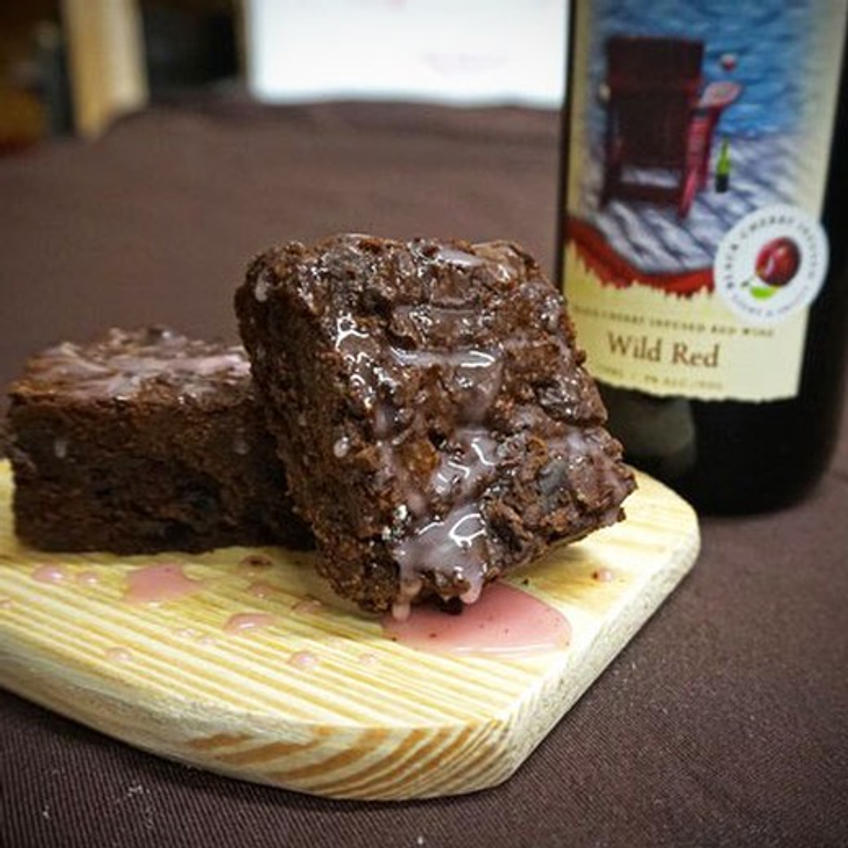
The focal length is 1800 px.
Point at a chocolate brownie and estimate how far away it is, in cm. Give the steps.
Location: (426, 411)
Opposite edges: (286, 245), (543, 548)
Size in the image = √((543 − 286)² + (548 − 245)²) = 397 px
Physical size ≈ 8.5 cm
Depth = focal length × physical size / size in the image = 1800 × 8.5 / 397 = 38.5 cm
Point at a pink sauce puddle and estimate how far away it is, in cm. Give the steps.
Location: (485, 627)
Opposite edges: (384, 630), (568, 623)
Size in the image = √((568 − 384)² + (630 − 623)²) = 184 px
Physical size ≈ 3.9 cm
Depth = focal length × physical size / size in the image = 1800 × 3.9 / 184 = 38.2 cm
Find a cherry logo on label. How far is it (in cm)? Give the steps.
Location: (772, 265)
Opposite edges: (734, 312), (809, 216)
Size in the image = √((809 − 734)² + (312 − 216)²) = 122 px
Physical size ≈ 2.9 cm
Depth = focal length × physical size / size in the image = 1800 × 2.9 / 122 = 42.8 cm
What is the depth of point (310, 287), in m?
0.375
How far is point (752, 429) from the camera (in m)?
0.448
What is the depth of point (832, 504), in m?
0.468
